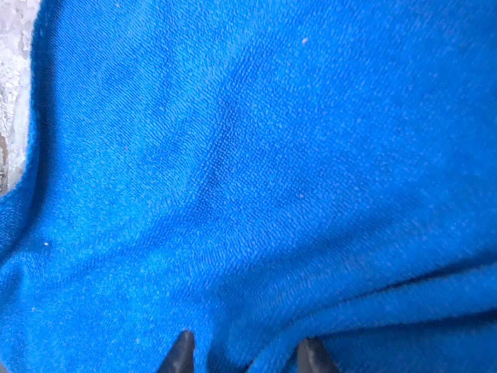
jaw alignment to the blue towel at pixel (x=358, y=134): Right: 3.3 centimeters; up: 6.0 centimeters
the blue towel along-axis offset from the jaw tips: 1.9 centimeters
